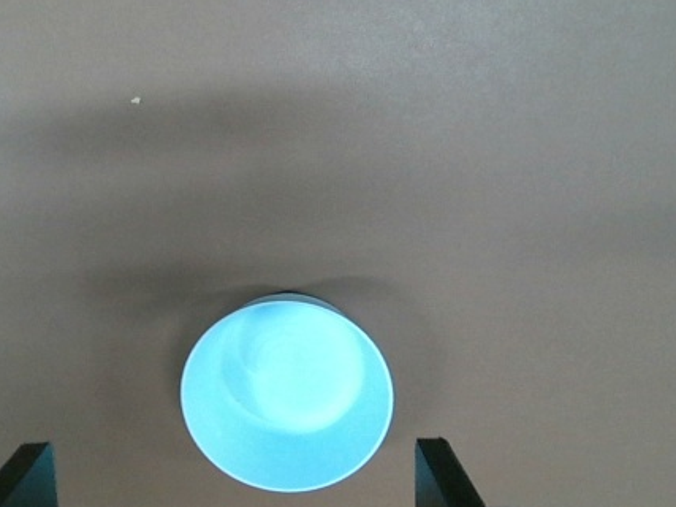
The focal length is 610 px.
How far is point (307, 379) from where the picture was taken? 39.5 cm
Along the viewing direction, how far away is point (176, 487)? 42.0 cm
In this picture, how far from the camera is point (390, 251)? 37.7 cm
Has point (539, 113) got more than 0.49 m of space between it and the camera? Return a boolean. false
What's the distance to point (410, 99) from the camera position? 35.2 cm
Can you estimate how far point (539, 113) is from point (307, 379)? 21.2 cm
